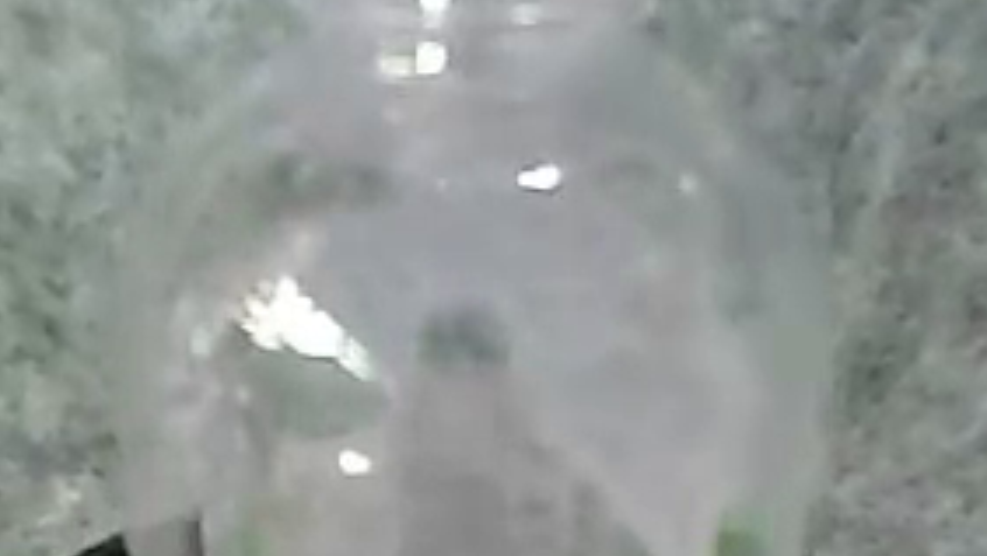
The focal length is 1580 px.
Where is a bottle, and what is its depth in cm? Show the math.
Position in the image: (470, 428)
Endpoints: (124, 456), (820, 456)
Span in the image = 820 - 124 = 696 px
Real span ≈ 5.5 cm
Distance from the camera = focal length * real span / span in the image = 1580 * 5.5 / 696 = 12.5 cm
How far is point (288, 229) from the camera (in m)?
0.11
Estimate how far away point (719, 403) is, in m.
0.12
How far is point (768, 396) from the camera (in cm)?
12.1
